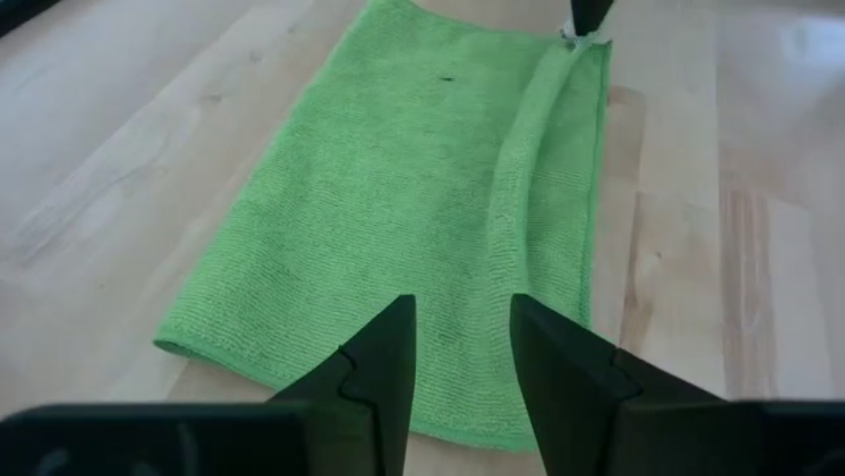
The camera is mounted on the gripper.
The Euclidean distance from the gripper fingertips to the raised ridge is 15.6cm.
